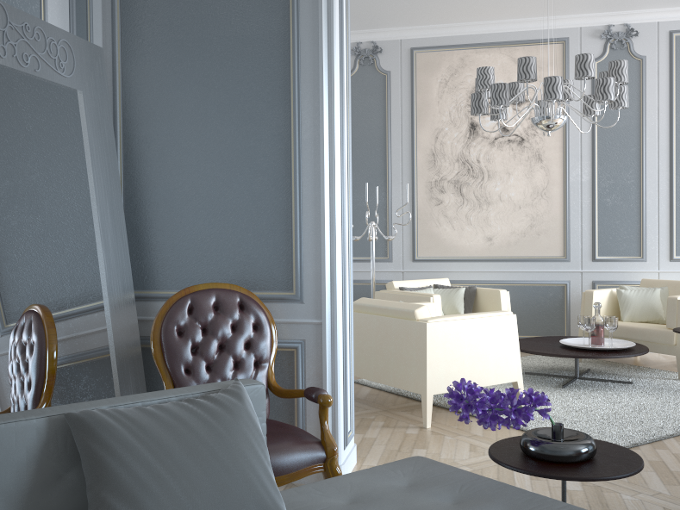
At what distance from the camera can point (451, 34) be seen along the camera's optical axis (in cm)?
650

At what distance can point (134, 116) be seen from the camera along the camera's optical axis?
3.20 metres

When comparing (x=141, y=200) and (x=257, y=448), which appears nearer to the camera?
(x=257, y=448)

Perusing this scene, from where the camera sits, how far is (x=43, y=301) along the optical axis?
251 centimetres

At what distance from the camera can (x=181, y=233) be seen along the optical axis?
125 inches

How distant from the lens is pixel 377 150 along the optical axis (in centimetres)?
666

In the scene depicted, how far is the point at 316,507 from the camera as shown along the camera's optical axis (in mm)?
1833

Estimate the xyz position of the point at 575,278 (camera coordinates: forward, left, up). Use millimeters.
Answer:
(6394, -1938, -195)

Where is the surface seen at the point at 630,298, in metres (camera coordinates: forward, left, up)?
(5.74, -2.14, -0.32)

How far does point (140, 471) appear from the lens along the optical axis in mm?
1441

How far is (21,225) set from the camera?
7.98ft

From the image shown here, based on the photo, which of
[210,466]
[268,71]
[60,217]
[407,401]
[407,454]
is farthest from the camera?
[407,401]

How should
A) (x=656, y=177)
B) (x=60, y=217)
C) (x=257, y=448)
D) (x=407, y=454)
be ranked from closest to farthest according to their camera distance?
(x=257, y=448), (x=60, y=217), (x=407, y=454), (x=656, y=177)

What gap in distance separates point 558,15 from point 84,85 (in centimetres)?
452

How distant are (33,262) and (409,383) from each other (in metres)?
2.22

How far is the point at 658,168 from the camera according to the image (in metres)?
6.25

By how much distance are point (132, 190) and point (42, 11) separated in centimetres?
80

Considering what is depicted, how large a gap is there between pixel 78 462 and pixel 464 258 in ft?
17.3

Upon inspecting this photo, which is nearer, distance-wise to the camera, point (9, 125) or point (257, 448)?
point (257, 448)

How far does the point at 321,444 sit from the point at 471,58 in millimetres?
4636

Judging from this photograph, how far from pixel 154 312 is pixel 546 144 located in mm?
4214

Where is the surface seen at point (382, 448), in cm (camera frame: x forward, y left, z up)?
(361, -20, -91)
